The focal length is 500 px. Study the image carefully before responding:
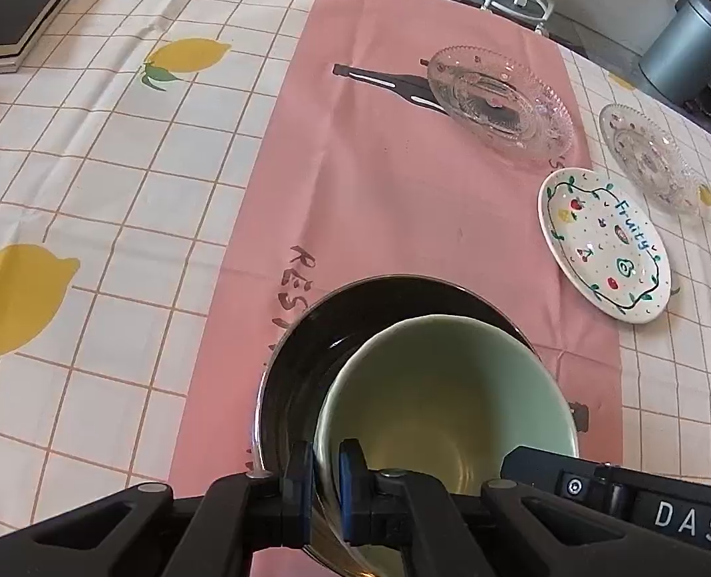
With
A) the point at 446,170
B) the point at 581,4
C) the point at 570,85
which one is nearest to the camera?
the point at 446,170

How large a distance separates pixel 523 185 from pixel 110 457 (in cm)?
35.2

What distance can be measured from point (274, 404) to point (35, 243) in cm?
20.8

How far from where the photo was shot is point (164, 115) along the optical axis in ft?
1.090

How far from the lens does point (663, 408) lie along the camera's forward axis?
12.84 inches

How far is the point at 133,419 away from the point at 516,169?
1.113 feet

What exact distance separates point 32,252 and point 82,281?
4.3 centimetres

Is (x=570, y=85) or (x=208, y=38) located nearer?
(x=208, y=38)

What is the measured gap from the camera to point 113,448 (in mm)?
228

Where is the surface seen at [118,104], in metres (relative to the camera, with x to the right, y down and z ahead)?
(-0.176, -0.143, 0.328)

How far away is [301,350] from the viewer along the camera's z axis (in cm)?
17.9

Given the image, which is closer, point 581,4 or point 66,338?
point 66,338

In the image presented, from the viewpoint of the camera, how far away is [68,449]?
0.723 feet

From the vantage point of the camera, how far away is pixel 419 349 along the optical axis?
17.2 centimetres

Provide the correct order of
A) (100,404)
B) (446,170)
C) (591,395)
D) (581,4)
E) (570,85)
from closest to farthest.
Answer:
(100,404) → (591,395) → (446,170) → (570,85) → (581,4)

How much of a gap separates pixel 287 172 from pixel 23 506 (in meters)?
0.265

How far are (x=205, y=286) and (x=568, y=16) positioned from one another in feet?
5.676

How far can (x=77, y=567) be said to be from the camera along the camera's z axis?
0.055 meters

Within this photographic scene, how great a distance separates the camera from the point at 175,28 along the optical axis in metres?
0.381

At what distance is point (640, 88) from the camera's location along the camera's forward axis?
1.389m

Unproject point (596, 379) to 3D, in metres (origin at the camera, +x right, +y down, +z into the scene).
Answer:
(0.172, 0.061, 0.320)

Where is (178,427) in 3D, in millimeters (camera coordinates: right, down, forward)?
(-93, 72, 242)

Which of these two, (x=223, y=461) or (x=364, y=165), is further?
(x=364, y=165)
